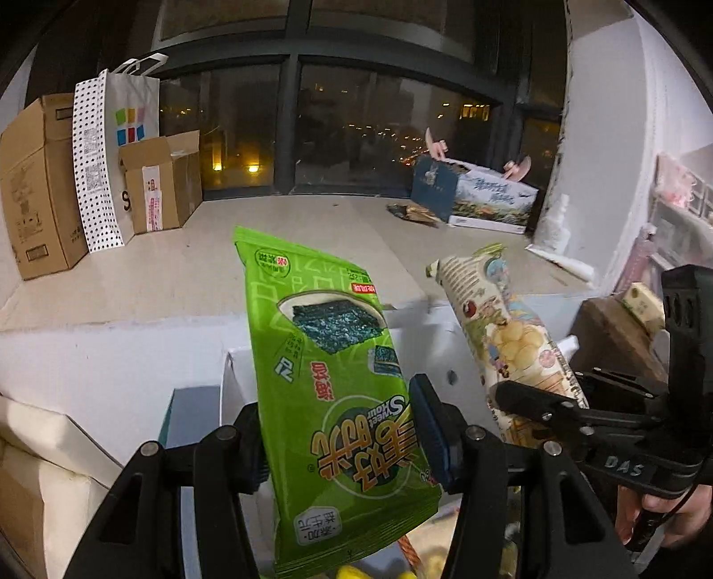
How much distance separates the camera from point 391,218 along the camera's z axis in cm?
62.2

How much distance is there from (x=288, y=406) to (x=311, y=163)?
0.784 metres

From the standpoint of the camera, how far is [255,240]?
0.385 feet

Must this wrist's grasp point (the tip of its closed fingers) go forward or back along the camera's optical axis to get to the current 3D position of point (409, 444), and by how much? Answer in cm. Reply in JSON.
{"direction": "back", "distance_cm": 2.6}

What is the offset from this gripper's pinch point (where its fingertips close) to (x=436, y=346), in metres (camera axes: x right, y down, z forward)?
(0.114, 0.017, 0.227)

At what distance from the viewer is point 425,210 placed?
0.658 meters

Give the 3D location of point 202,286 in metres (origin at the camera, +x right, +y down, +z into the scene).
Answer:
(-0.205, -0.031, 0.337)

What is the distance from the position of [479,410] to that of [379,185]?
2.345 feet

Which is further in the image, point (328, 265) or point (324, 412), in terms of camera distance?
point (328, 265)

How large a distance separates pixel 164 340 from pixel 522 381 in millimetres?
378

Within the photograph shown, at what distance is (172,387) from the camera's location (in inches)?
13.37

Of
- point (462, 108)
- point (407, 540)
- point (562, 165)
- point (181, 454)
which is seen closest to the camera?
point (181, 454)

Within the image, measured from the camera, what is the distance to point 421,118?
0.679m

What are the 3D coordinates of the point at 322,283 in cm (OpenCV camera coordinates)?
(-1.4, -1.1, 12.5)

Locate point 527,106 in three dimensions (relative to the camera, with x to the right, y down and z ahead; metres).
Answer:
(0.590, -0.678, 0.581)

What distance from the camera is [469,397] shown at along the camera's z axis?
323 millimetres

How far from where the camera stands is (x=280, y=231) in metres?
0.502

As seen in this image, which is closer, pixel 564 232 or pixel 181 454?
pixel 181 454

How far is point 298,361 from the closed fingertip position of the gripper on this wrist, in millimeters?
40

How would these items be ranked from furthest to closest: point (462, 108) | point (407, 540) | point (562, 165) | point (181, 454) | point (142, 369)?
1. point (462, 108)
2. point (562, 165)
3. point (142, 369)
4. point (407, 540)
5. point (181, 454)

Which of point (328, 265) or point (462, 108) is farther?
point (462, 108)

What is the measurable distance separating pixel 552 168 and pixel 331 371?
88.1cm

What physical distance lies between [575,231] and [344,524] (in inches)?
32.23

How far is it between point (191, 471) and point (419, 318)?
0.338m

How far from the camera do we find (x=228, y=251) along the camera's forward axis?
42.2 centimetres

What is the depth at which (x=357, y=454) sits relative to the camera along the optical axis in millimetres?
93

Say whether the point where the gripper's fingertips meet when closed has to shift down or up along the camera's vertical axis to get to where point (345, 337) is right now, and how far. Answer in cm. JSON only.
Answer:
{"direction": "up", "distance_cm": 2.2}
